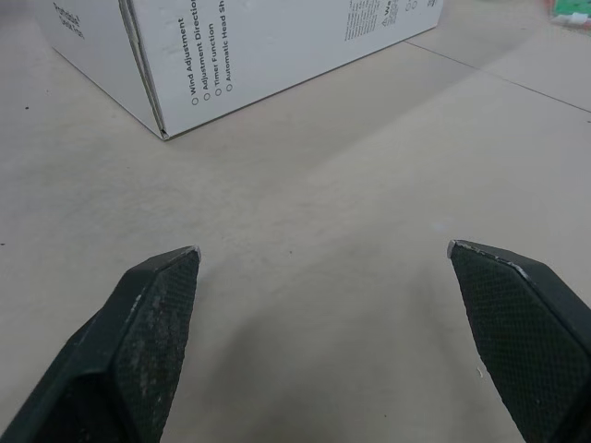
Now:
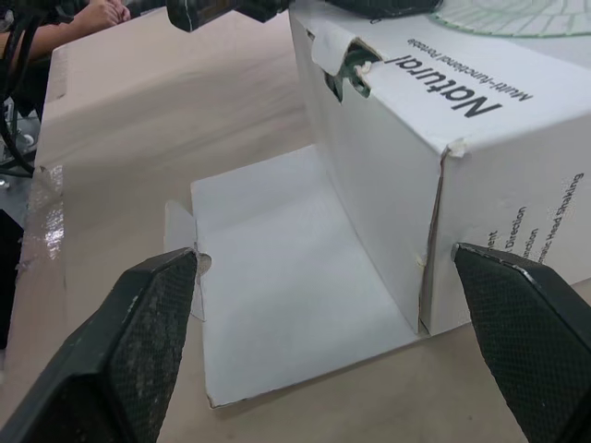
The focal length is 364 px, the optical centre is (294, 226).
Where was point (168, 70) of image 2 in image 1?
out of view
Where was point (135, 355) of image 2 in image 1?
on the gripper
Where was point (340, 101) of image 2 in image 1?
out of view
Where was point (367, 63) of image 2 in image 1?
out of view
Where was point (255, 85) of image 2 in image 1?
out of view
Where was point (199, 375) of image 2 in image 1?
out of view
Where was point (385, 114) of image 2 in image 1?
out of view
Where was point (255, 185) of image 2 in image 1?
out of view
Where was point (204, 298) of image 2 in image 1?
out of view
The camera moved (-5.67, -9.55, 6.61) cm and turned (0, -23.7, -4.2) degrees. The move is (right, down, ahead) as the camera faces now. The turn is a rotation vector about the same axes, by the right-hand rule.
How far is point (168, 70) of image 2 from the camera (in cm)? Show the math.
Match in image 1: out of view, so can't triangulate
Depth by eye ≈ 38.0 cm
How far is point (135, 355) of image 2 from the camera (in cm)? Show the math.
Match in image 1: it moves with the camera, so can't triangulate
Depth by eye ≈ 6.2 cm
